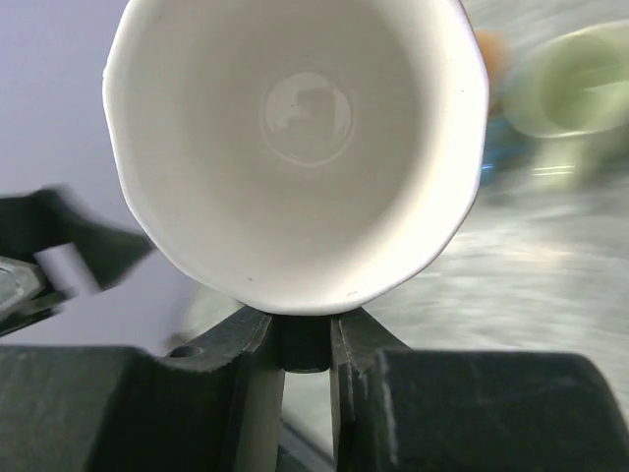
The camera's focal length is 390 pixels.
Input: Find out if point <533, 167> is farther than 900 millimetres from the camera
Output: no
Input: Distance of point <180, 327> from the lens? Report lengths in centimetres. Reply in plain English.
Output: The z-distance from the camera to point <180, 327> is 83.3 centimetres.
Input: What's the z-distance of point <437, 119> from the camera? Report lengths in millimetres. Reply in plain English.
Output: The camera sees point <437, 119> at a depth of 97 millimetres.
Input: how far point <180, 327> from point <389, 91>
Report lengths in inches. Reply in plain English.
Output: The distance separating point <180, 327> and point <389, 91> is roughly 32.7 inches.
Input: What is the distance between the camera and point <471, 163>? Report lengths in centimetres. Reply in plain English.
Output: Point <471, 163> is at a depth of 9.1 centimetres.
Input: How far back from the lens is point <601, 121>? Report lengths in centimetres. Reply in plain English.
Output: The camera sees point <601, 121> at a depth of 35.1 centimetres.
